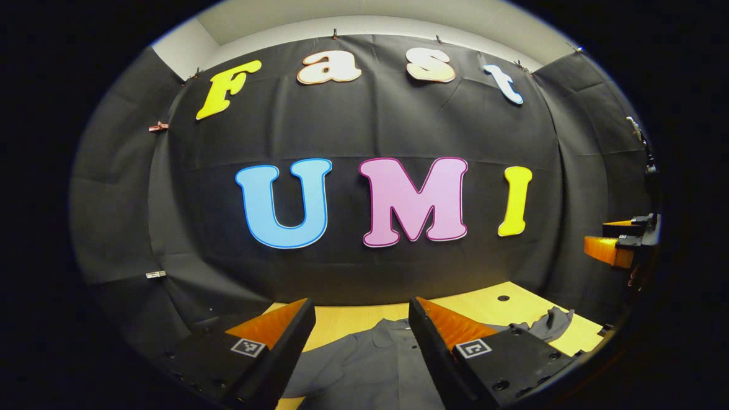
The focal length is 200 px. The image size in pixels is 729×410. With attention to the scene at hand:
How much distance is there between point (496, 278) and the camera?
0.672m

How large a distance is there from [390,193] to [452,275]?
0.434m

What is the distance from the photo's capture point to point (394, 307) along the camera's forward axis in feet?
2.233

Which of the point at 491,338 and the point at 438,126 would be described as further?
the point at 438,126

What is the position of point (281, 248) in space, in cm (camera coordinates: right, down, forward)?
(-28.6, 16.7, 62.2)

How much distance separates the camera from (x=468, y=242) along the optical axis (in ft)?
2.093

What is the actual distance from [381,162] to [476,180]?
34.0cm

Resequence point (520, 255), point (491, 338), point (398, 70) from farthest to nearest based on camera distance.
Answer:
1. point (520, 255)
2. point (398, 70)
3. point (491, 338)

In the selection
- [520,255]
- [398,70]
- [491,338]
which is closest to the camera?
[491,338]

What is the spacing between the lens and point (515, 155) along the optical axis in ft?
1.969

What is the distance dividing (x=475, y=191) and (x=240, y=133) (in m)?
0.863

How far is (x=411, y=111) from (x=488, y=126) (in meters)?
0.311

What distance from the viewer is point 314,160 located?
1.950 ft

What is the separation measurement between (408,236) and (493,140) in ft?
1.714

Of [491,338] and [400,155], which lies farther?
[400,155]

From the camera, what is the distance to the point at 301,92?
574 millimetres

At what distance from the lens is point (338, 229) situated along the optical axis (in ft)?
2.059

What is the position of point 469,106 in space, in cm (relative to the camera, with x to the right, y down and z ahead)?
(39.0, -42.2, 58.0)

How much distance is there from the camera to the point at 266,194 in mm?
594

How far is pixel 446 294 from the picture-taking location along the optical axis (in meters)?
0.682

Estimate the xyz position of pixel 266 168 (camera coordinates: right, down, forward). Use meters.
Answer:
(-0.321, -0.139, 0.585)

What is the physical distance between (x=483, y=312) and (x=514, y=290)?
0.785 ft
